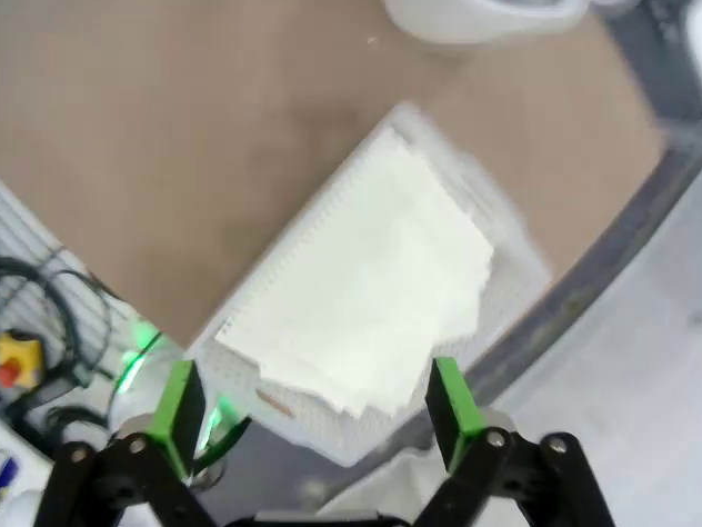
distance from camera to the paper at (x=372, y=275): 38 centimeters
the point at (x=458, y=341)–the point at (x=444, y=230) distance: 11 centimeters
